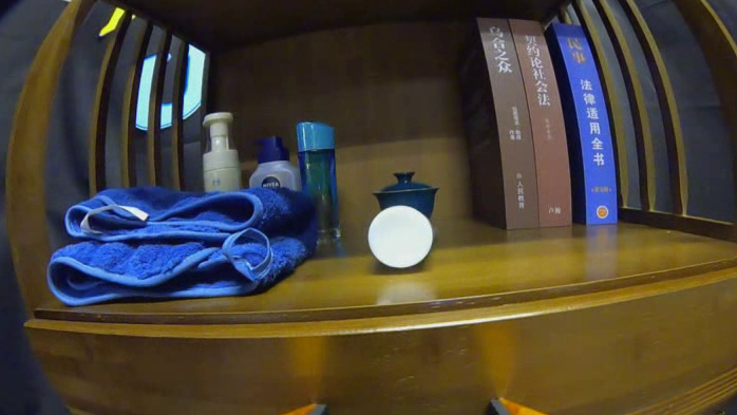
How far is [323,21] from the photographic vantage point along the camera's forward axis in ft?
1.496

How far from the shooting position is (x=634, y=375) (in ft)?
0.341

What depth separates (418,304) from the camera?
128mm

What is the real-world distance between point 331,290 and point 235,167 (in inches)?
10.91

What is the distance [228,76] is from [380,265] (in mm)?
472

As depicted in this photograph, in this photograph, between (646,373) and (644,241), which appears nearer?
(646,373)

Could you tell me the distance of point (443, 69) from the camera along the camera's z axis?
46.8cm

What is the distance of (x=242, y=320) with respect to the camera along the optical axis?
0.444ft

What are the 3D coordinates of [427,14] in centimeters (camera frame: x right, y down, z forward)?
(7.6, -34.8, 44.7)

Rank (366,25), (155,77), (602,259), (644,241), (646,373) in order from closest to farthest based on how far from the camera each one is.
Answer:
(646,373), (602,259), (644,241), (155,77), (366,25)

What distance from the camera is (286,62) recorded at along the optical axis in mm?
485

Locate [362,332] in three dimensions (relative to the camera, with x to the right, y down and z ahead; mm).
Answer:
(-3, 51, 117)

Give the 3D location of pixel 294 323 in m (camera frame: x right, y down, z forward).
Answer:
(-0.031, 0.053, 0.131)

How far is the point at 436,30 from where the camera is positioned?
46.6 centimetres

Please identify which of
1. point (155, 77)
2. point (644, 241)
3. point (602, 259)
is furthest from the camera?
point (155, 77)

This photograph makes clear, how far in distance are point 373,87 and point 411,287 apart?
40.8cm

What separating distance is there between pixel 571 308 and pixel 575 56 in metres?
0.329

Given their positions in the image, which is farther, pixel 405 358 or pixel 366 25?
pixel 366 25

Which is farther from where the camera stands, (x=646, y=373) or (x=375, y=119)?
(x=375, y=119)

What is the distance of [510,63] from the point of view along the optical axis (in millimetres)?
300

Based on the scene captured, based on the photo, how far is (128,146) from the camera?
298 mm

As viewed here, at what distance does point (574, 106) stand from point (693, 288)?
0.258 metres

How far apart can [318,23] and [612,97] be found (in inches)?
16.59
